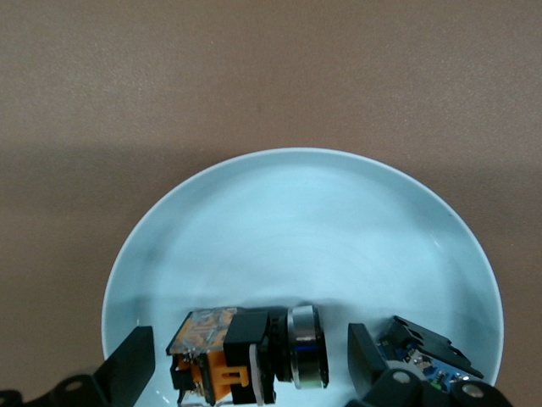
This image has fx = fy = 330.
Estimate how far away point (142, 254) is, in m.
0.15
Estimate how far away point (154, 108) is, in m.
0.15
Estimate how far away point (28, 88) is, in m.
0.15
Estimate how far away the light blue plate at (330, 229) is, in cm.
14.6
